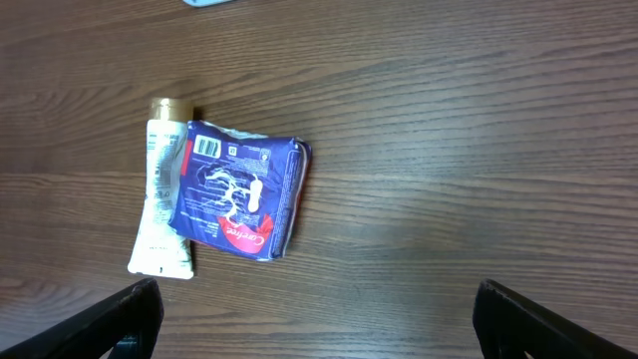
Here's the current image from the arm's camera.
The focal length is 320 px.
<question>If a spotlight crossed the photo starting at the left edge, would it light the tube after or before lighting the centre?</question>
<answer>Before</answer>
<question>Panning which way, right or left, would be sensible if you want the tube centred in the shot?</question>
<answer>Left</answer>
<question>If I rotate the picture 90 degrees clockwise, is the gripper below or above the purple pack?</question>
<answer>Below</answer>
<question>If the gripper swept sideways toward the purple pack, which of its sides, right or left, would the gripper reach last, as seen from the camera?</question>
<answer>Left</answer>
